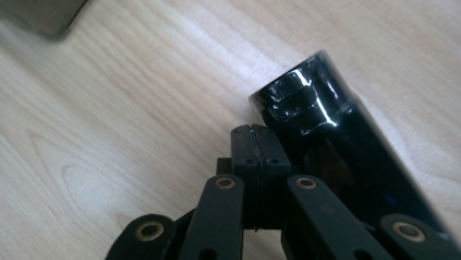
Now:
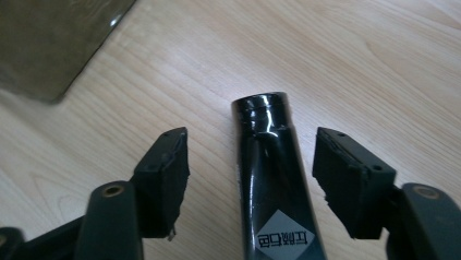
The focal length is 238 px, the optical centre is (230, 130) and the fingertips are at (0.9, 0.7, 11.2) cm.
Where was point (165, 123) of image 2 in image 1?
[206, 77]
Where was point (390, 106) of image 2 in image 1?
out of view
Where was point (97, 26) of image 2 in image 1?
out of view
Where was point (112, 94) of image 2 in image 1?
[134, 31]
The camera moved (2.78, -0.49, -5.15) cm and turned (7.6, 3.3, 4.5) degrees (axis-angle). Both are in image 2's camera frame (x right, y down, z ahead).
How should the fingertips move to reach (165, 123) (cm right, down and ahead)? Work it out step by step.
Same point in image 1: (206, 77)
Lens distortion: small
With the camera's turn undone = (206, 77) rotated by (-7.6, -3.3, -4.5) degrees = (190, 112)
Parallax in x = 190 − 165 = 25 px
Pixels from centre = 190 − 230 = -40 px
Depth = (focal length × move right − pixels from centre × move ahead) ÷ parallax = (238 × 2.78 − (-40) × (-5.15)) ÷ 25 = (661.64 − 206) ÷ 25 = 455.64 ÷ 25 = 18.2 cm
Right of the camera = (x − centre x) × depth ÷ focal length = (165 − 230) × 18.2 ÷ 238 = -5.0 cm
Down from the camera = (y − centre y) × depth ÷ focal length = (123 − 130) × 18.2 ÷ 238 = -0.5 cm
Offset = (right, down, depth) − fingertips = (-5.0, -0.5, 18.2) − (0.9, 0.7, 11.2) = (-5.9, -1.2, 7.0) cm
Would the fingertips close on that exact spot? no
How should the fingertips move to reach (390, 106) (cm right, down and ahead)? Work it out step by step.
Same point in image 1: out of view, so can't triangulate
Estimated depth ≈ 17.6 cm
Right of the camera ≈ 12.0 cm
Down from the camera ≈ -1.8 cm
Offset = (right, down, depth) − fingertips = (12.0, -1.8, 17.6) − (0.9, 0.7, 11.2) = (11.1, -2.5, 6.4) cm
Would the fingertips close on that exact spot? no
